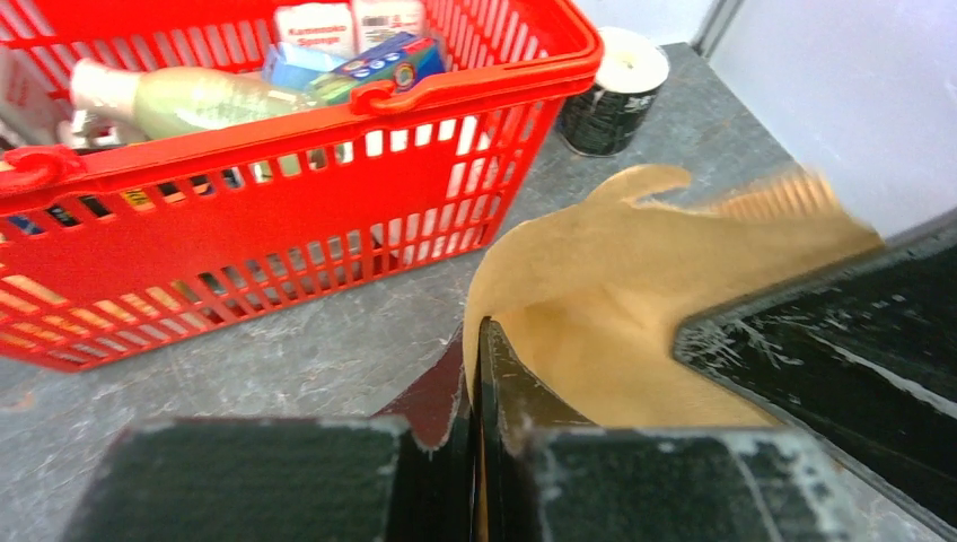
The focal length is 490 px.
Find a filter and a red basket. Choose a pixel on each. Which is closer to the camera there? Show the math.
Filter: at (603, 113), depth ≈ 52.8 cm
Red basket: at (184, 256), depth ≈ 30.7 cm
Comparison: 30.7 < 52.8
Closer: red basket
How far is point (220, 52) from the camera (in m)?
0.477
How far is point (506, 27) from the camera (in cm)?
37.4
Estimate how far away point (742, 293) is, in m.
0.132
